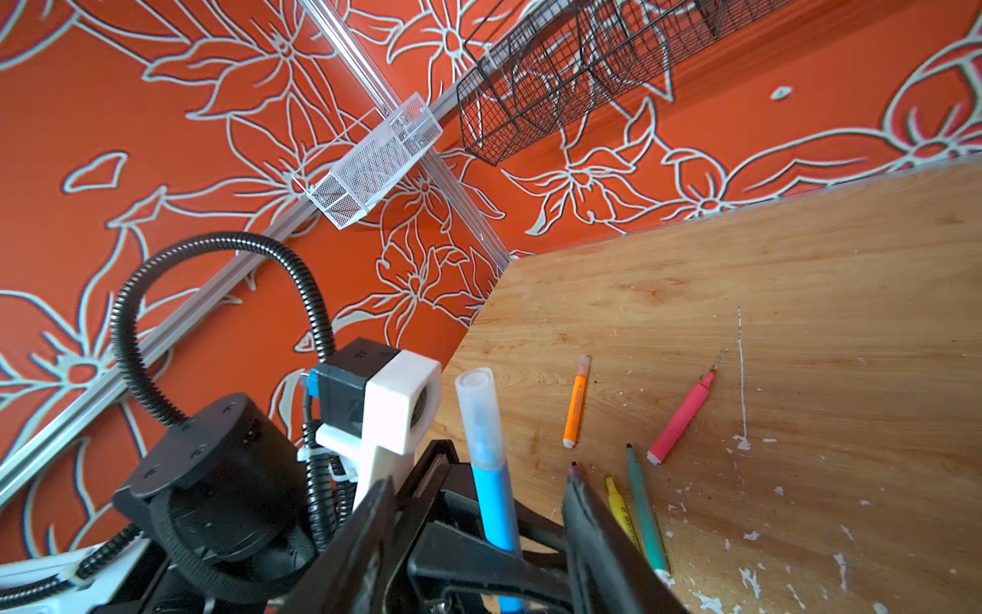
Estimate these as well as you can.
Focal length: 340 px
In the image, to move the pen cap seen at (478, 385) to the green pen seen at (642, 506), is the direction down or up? down
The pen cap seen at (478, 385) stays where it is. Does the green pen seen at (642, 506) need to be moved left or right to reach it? left
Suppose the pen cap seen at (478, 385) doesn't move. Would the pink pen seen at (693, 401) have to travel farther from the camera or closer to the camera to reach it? closer
